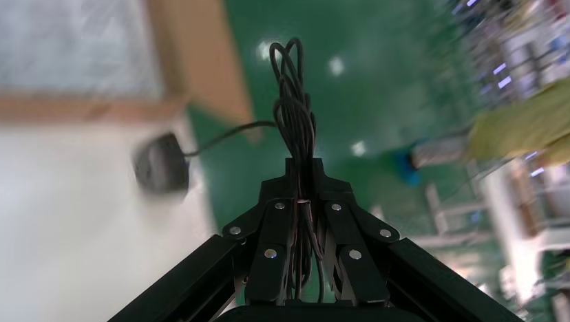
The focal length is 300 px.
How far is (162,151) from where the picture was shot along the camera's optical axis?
358 mm

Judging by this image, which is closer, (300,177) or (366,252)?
(366,252)

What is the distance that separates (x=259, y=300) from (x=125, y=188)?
0.30 metres

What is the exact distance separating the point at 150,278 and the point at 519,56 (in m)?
4.60

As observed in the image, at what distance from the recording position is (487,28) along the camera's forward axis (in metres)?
3.62

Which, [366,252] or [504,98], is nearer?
[366,252]

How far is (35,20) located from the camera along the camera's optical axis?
1.005 ft

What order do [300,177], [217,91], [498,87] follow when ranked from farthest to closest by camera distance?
1. [498,87]
2. [217,91]
3. [300,177]

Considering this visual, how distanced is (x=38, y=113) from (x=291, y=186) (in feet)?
0.91

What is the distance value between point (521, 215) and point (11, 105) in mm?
2048

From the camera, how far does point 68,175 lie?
0.970 feet

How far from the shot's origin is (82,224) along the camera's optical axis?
293 millimetres

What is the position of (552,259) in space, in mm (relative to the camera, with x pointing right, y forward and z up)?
(2148, 2368, -794)

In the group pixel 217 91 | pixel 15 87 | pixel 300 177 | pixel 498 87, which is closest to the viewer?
pixel 300 177

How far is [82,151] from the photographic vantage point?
30.7cm

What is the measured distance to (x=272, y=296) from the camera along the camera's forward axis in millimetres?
74

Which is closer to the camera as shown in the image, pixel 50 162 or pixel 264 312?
pixel 264 312

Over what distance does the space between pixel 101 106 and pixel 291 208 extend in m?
0.27

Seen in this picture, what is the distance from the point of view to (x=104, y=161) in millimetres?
318

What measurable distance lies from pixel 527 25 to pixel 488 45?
1.316 feet

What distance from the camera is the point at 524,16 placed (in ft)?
11.20

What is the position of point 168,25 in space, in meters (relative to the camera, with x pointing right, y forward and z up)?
(-0.147, 0.378, 0.170)

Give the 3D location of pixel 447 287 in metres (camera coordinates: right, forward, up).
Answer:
(0.042, 0.077, -0.033)
